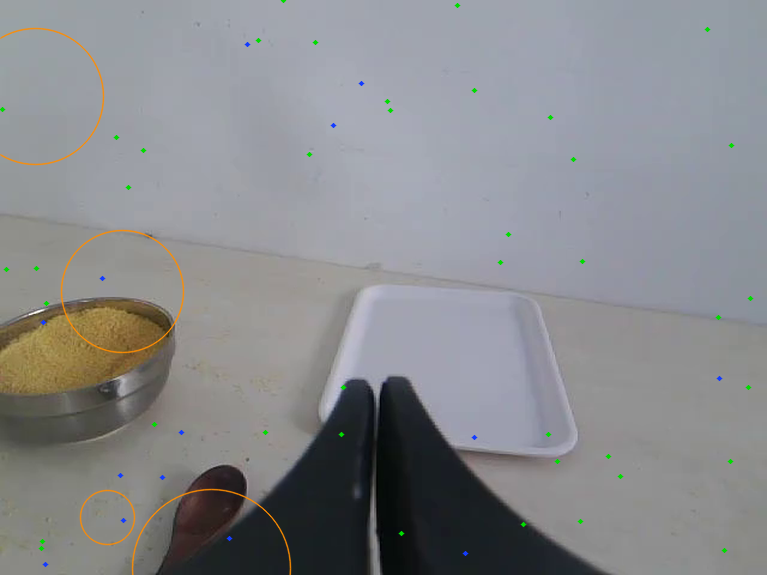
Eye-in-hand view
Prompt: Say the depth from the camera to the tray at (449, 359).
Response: about 55.1 centimetres

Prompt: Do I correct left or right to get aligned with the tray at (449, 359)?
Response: right

